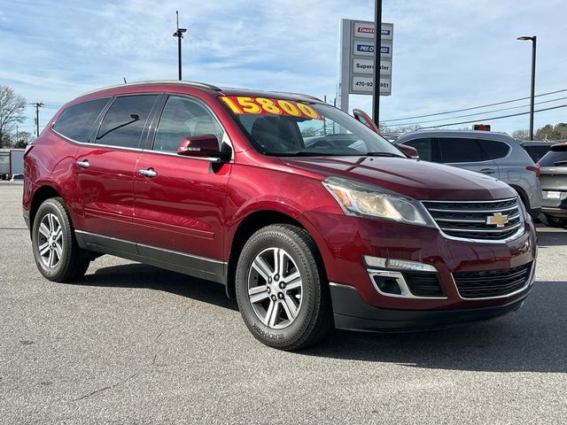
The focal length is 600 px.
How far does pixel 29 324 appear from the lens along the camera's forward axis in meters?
4.47

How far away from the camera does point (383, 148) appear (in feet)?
17.0

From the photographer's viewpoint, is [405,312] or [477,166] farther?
[477,166]

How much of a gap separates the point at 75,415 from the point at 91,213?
109 inches

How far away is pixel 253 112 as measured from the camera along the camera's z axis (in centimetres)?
475

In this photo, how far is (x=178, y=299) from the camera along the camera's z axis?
530cm

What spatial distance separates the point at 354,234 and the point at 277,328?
2.88 feet

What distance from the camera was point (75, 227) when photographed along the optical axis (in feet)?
18.6

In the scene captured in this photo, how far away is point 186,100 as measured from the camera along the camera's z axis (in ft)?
16.2

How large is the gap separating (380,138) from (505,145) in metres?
5.11

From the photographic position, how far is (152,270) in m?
6.67

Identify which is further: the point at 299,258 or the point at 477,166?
the point at 477,166

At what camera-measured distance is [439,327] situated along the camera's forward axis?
3.61 metres

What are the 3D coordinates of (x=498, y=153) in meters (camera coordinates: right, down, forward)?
(3.48, -0.95, 9.70)

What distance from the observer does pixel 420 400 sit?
3154 mm

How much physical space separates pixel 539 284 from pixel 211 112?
12.3 ft

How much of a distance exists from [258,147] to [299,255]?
38.9 inches

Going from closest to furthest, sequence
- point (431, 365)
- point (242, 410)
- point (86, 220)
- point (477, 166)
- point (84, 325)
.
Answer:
1. point (242, 410)
2. point (431, 365)
3. point (84, 325)
4. point (86, 220)
5. point (477, 166)

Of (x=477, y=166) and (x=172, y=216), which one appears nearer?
(x=172, y=216)

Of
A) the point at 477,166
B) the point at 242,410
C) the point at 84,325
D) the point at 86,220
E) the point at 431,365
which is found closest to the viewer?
the point at 242,410

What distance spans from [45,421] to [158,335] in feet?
4.60

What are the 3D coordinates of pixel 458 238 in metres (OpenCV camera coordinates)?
(1.05, 0.16, 3.59)

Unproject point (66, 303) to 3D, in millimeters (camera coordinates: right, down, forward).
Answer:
(-1854, 774, 5102)
